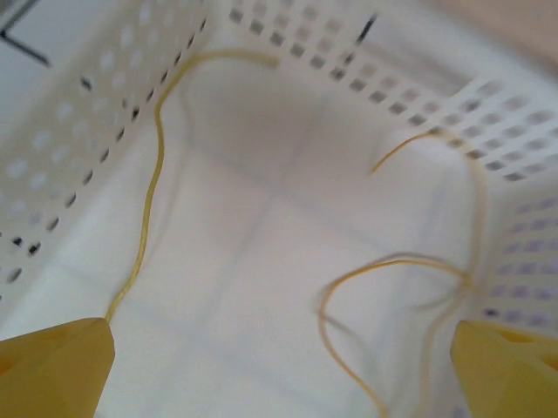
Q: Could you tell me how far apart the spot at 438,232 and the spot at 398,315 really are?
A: 62mm
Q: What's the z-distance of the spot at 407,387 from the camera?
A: 203mm
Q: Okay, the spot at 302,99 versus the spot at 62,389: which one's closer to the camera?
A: The spot at 62,389
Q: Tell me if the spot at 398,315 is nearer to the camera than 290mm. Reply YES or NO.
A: YES
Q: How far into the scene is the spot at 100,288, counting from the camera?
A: 190mm
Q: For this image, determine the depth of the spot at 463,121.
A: 208mm
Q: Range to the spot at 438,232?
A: 228mm
